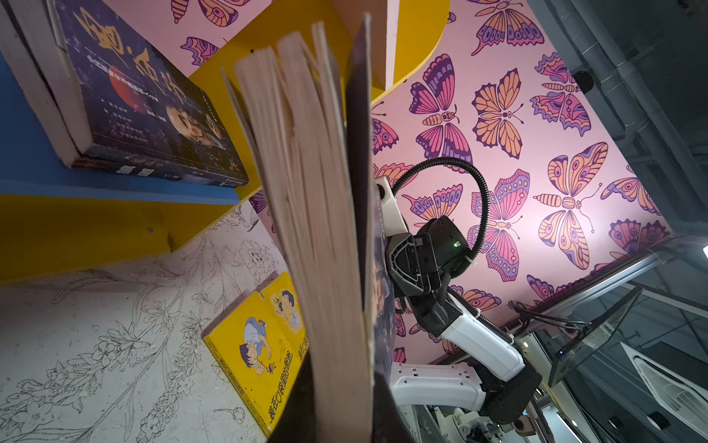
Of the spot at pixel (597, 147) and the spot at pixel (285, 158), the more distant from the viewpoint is the spot at pixel (597, 147).
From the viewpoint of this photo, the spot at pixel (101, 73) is 195mm away.
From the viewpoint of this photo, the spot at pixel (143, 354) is 286mm away.
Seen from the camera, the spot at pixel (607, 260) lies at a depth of 690mm.
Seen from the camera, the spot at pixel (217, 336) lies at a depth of 374mm.
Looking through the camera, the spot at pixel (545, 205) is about 701mm away.
